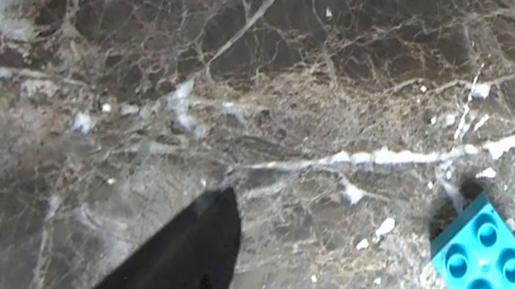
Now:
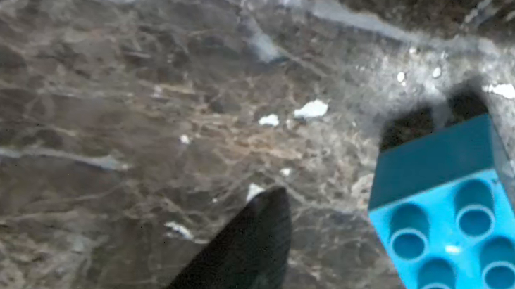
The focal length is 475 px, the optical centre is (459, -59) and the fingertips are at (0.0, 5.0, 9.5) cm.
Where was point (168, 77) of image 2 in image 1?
[300, 235]
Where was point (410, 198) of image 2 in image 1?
[452, 241]
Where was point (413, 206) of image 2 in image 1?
[455, 246]
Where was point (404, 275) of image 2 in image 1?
out of view
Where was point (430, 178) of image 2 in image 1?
[460, 226]
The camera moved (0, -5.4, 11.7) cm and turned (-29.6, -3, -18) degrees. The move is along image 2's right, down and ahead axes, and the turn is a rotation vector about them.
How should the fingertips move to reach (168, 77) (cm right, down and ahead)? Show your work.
Same point in image 1: (300, 235)
Lens distortion: small, but non-square pixels can throw off triangulation
Depth ~ 12.0 cm
Right of the camera ~ -7.4 cm
Down from the camera ~ 3.2 cm
From the fingertips = (right, down, depth) - fingertips = (-7.4, 3.2, 12.0) - (0.0, 5.0, 9.5) = (-7.4, -1.8, 2.5) cm
Would closing now pinch that exact spot? no
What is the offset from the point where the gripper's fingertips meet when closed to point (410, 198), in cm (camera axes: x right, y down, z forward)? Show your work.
Same point in image 1: (452, 241)
Lens distortion: small
With the camera's turn undone = (452, 241) rotated by (29.6, 3, 18) degrees = (433, -44)
Shift in y = -44 - 198 = -242 px
Pixels from centre = -44 - (-59) = 15 px
Depth = (focal length * move down - pixels from centre * move ahead) / shift = (475 * (-5.4) - 15 * 11.7) / (-242) = (-2565 - 175.5) / (-242) = -2740.5 / (-242) = 11.3 cm
Right of the camera ~ -1.2 cm
Down from the camera ~ 5.8 cm
From the fingertips = (right, down, depth) - fingertips = (-1.2, 5.8, 11.3) - (0.0, 5.0, 9.5) = (-1.2, 0.8, 1.8) cm
Would closing now pinch that exact spot? maybe
